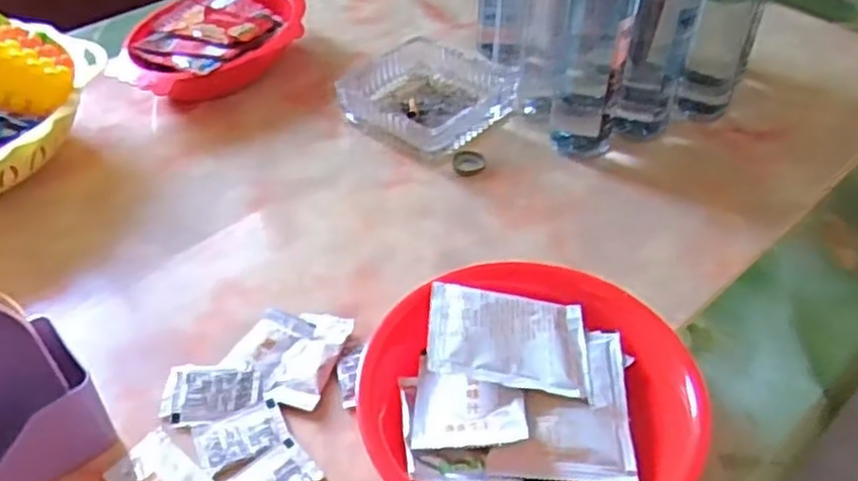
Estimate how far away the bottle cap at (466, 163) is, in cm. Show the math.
Opposite edges: (452, 163), (485, 163)
Actual size ≈ 2.8 cm
Apparent size = 485 - 452 = 33 px
Focal length ≈ 740 px
Depth = focal length × actual size / apparent size = 740 × 2.8 / 33 = 62.8 cm
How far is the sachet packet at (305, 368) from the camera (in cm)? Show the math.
Opposite edges: (329, 314), (286, 406)
Actual size ≈ 6.4 cm
Apparent size = √((329 - 286)² + (406 - 314)²) = 102 px
Depth = focal length × actual size / apparent size = 740 × 6.4 / 102 = 46.4 cm
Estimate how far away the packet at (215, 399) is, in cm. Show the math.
Opposite edges: (162, 396), (260, 396)
Actual size ≈ 5.9 cm
Apparent size = 260 - 162 = 98 px
Depth = focal length × actual size / apparent size = 740 × 5.9 / 98 = 44.6 cm
